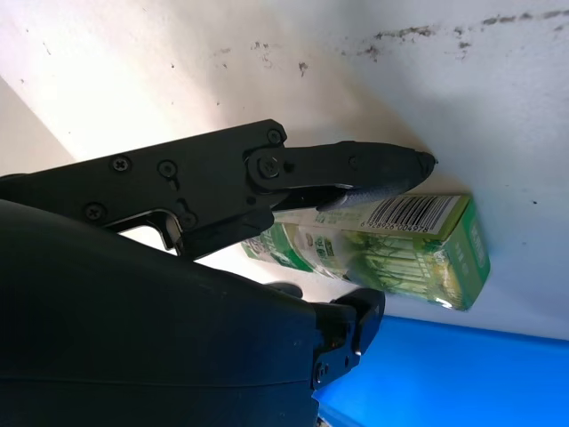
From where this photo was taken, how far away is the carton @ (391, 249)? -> around 126 millimeters
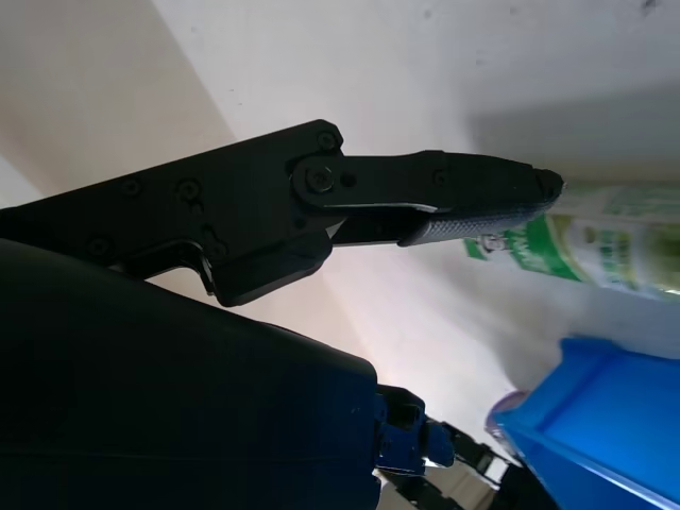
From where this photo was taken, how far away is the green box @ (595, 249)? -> around 156 millimeters
